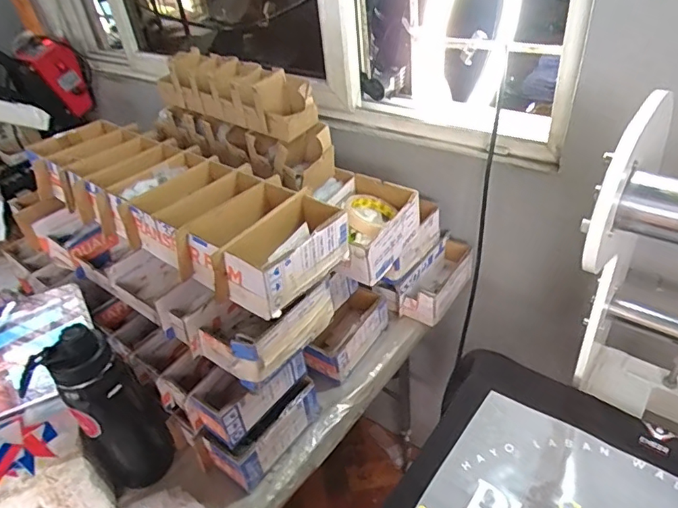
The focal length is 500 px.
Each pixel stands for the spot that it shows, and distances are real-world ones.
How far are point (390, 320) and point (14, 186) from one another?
4.659ft

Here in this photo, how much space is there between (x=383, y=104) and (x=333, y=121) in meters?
0.113

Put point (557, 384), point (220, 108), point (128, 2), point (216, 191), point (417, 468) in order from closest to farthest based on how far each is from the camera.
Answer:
1. point (417, 468)
2. point (557, 384)
3. point (216, 191)
4. point (220, 108)
5. point (128, 2)

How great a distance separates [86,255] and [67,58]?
114.7 centimetres

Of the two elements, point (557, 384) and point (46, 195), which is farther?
point (46, 195)

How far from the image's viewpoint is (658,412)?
28.96 inches

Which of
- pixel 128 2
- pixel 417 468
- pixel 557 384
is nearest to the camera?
pixel 417 468

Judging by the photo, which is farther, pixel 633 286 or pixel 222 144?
pixel 222 144

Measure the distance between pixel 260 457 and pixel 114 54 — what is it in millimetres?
1664

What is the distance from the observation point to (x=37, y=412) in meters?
0.715

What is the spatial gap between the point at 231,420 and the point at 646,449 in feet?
1.619

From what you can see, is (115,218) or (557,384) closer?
(557,384)

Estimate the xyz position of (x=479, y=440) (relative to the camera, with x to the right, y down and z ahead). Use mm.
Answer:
(164, 218, 585)

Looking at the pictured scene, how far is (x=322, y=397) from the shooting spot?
836 mm

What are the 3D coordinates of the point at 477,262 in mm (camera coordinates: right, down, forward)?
(256, 15, 925)

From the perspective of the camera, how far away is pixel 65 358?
22.89 inches

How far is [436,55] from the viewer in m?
1.063

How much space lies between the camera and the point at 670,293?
0.792 metres

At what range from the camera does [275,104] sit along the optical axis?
81.5 centimetres

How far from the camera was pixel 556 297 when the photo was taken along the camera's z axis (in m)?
0.926

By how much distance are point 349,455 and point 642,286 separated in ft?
3.391

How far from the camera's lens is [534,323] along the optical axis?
980 millimetres

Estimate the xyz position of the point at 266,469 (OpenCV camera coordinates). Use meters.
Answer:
(-0.104, 0.311, 0.724)
